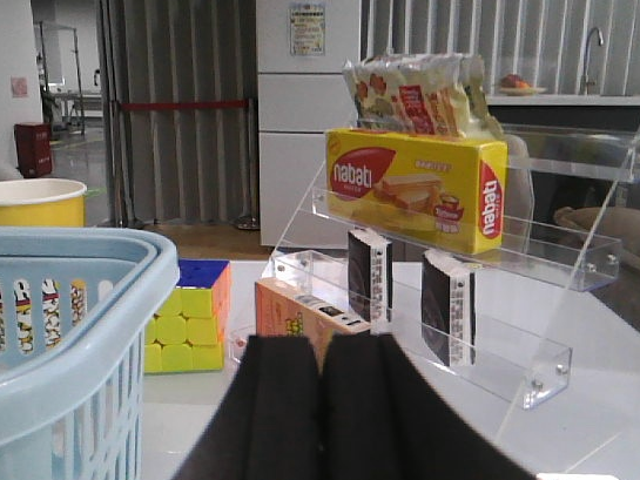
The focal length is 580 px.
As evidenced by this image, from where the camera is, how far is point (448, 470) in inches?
2.88

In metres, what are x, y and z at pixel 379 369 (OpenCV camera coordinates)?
(0.010, 0.022, 0.101)

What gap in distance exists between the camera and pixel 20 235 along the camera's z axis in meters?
0.387

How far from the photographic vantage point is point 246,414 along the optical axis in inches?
3.44

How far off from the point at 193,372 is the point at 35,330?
21.3cm

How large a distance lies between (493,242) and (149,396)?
13.46 inches

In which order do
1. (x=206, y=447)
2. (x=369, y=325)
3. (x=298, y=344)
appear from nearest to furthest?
(x=206, y=447) < (x=298, y=344) < (x=369, y=325)

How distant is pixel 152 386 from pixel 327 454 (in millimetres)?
519

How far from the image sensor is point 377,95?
577 mm

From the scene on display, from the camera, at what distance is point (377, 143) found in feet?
1.780

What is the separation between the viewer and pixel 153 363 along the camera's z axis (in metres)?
0.576

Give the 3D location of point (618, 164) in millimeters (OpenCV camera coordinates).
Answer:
(216, -55, 425)

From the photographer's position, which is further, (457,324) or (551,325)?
(457,324)

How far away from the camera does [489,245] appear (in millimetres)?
489

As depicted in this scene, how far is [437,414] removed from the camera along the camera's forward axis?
8.6 cm

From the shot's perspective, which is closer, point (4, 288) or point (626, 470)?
point (4, 288)

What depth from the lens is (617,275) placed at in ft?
1.450

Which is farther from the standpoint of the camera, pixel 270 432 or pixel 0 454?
pixel 0 454

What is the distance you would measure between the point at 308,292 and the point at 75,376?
35.5 centimetres

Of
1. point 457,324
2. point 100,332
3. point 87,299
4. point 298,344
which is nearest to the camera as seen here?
point 298,344

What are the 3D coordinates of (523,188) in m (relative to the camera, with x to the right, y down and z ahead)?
(0.171, -0.044, 0.492)

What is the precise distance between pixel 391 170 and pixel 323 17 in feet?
9.725
